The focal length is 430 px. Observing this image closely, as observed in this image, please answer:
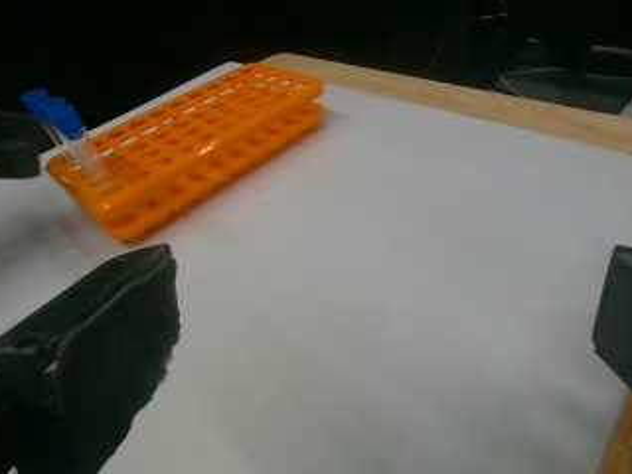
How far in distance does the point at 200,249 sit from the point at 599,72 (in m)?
1.964

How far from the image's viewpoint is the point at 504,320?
245 mm

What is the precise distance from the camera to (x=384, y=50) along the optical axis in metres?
1.559

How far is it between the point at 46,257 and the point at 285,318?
0.751 feet

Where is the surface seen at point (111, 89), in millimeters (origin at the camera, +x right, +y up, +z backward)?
(-498, 361, -1076)

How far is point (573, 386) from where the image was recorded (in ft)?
0.688

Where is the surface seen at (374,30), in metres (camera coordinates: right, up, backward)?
(0.212, 0.743, -1.530)

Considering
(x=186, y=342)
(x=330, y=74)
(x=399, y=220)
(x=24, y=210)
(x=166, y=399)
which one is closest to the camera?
(x=166, y=399)

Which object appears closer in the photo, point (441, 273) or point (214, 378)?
point (214, 378)

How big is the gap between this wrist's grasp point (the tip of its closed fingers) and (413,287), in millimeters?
173

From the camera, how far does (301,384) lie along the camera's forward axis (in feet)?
0.790

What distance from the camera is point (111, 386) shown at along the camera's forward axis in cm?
6.7

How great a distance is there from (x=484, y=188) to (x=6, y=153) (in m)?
0.341

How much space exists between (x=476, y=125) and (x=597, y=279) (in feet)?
0.668

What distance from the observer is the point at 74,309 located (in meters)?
0.065

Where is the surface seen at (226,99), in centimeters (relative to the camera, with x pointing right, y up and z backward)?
(-8.9, 13.7, -43.2)

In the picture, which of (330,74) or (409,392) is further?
(330,74)

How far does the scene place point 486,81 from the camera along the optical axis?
68.69 inches

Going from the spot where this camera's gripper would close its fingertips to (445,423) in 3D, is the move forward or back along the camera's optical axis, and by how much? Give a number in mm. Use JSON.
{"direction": "forward", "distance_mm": 98}

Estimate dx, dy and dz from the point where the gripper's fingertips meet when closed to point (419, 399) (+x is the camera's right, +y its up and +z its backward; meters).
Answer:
(0.039, -0.079, -0.109)

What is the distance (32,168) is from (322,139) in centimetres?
24.6

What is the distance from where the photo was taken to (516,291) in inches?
10.17

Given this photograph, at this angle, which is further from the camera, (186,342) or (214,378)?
(186,342)

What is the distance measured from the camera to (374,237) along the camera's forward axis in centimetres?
31.6

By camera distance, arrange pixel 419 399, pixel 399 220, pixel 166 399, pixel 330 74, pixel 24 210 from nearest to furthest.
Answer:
pixel 419 399 < pixel 166 399 < pixel 399 220 < pixel 24 210 < pixel 330 74

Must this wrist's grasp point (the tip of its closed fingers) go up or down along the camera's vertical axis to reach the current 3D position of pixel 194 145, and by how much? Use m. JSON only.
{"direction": "up", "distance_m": 0.085}

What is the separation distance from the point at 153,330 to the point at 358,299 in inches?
8.24
